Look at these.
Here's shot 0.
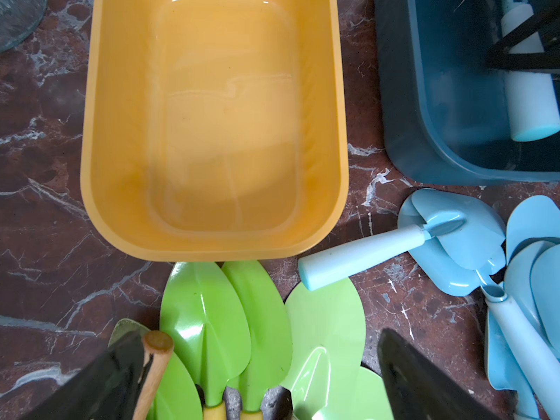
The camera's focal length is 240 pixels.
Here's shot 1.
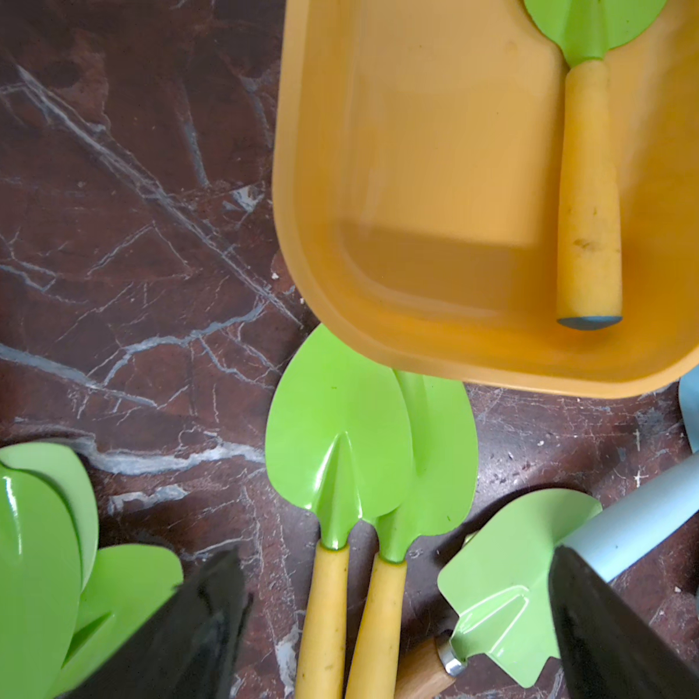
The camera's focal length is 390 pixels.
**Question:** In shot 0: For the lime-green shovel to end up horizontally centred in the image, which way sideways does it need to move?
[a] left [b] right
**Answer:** [b] right

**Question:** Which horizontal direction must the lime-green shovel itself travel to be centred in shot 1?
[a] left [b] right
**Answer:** [a] left

